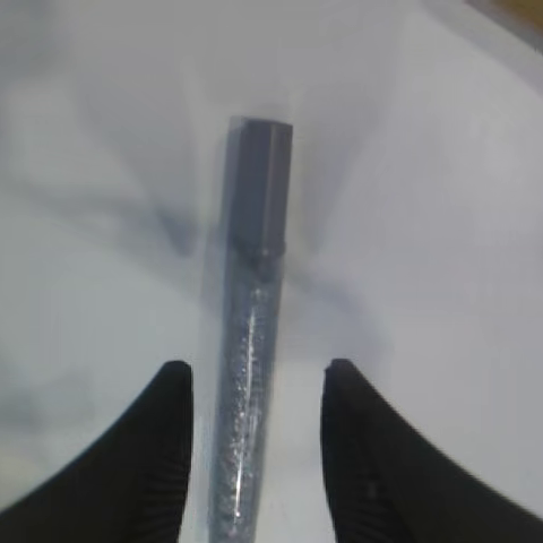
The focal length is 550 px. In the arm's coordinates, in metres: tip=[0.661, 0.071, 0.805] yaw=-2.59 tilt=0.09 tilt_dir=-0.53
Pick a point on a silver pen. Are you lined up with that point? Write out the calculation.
Silver pen: pixel (252, 375)
Spot straight below the gripper: (261, 339)
Gap right in the picture ~ -0.002 m
Gap up in the picture ~ -0.011 m
Picture right, in the arm's axes = (cos(yaw), sin(yaw)) = (cos(-2.59), sin(-2.59)) = (-0.852, -0.524)
Picture up, in the arm's axes = (-sin(yaw), cos(yaw)) = (0.524, -0.852)
Move = gap right * picture right + gap up * picture up = -0.002 * (-0.852, -0.524) + (-0.011) * (0.524, -0.852) = (-0.004, 0.010) m
New position = tip + move = (0.661, 0.071) + (-0.004, 0.010) = (0.657, 0.081) m
Length of the move = sqrt((-0.004)**2 + 0.010**2) = 0.011 m
Lined up (within 0.02 m)? 0.011 < 0.02, so yes
